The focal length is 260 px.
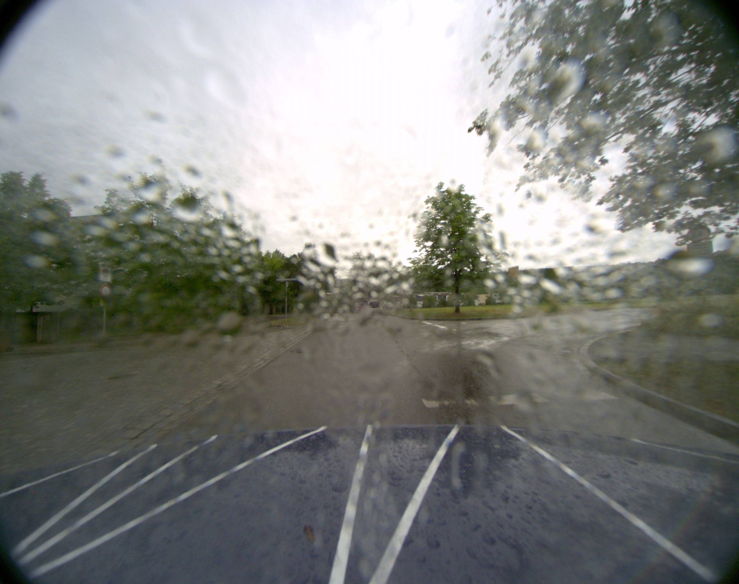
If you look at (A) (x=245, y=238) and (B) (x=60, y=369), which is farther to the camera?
(A) (x=245, y=238)

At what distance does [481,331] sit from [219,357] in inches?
382

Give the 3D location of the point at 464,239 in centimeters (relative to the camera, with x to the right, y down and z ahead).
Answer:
(610, -358, 1688)

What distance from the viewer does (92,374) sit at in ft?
20.4

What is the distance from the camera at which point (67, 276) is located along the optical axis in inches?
568

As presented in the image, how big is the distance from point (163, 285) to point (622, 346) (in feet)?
78.7

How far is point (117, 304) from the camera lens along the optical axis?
13.7 meters

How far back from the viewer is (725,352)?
6.05m

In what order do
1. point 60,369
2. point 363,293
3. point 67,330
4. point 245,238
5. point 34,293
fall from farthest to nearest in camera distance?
point 363,293, point 245,238, point 34,293, point 67,330, point 60,369

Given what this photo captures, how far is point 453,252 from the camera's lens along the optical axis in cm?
1882

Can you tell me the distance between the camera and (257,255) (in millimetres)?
22878

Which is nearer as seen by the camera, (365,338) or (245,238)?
(365,338)

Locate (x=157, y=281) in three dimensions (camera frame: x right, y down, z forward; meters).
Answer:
(-14.38, -0.88, 17.49)

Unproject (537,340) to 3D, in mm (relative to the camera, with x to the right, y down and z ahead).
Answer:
(5581, 1510, 8719)

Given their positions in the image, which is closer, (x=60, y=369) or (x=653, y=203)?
(x=653, y=203)

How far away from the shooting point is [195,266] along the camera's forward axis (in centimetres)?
1624

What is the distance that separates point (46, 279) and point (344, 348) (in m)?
19.3

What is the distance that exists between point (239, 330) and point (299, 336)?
219 inches

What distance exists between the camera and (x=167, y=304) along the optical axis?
47.7 ft

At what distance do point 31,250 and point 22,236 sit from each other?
81 cm

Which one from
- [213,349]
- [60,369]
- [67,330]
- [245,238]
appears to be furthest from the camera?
[245,238]

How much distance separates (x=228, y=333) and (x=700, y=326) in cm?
1925

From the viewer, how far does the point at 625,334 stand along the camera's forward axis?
883cm
